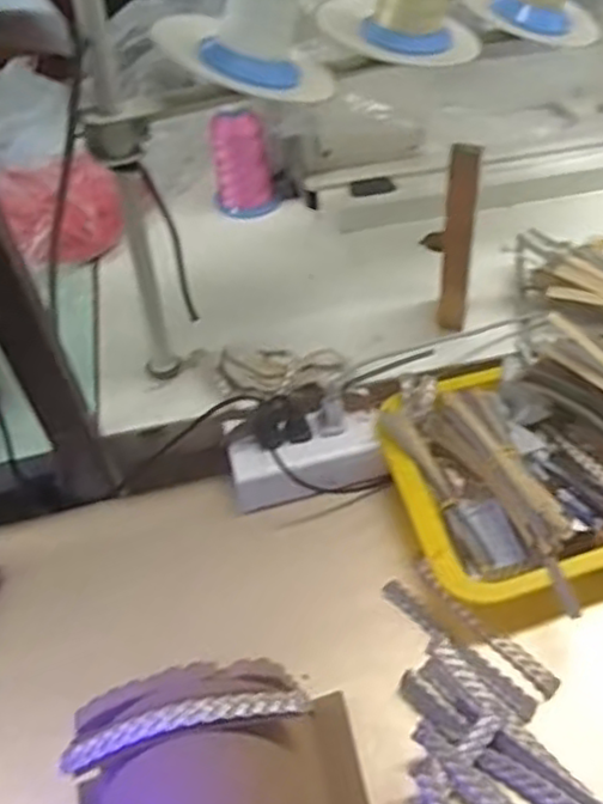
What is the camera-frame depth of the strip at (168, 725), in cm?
41.9
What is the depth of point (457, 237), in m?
0.65
